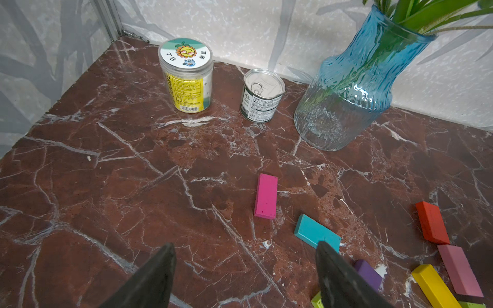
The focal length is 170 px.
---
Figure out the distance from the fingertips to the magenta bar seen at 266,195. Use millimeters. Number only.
165
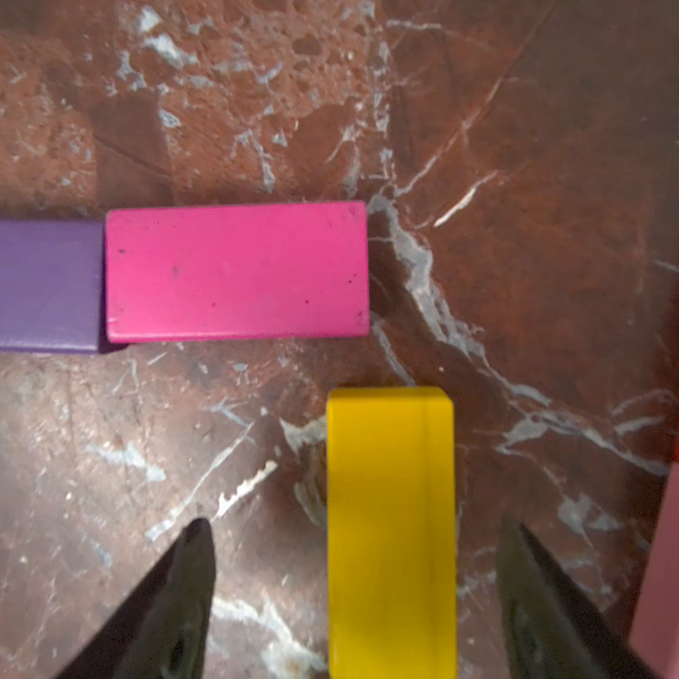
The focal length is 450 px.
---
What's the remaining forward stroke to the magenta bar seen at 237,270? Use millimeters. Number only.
30
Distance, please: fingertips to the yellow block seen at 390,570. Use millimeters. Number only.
15
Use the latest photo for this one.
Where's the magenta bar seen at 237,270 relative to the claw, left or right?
left
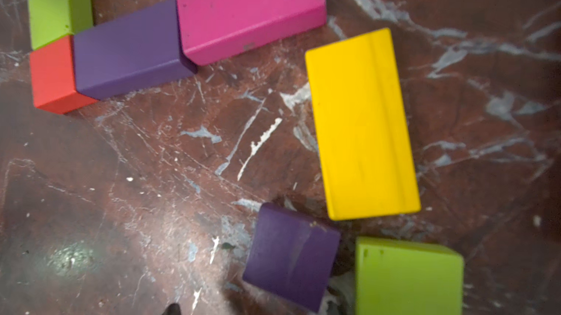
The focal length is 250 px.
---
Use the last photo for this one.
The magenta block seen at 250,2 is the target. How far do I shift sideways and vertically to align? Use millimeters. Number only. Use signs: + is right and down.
(-2, -100)
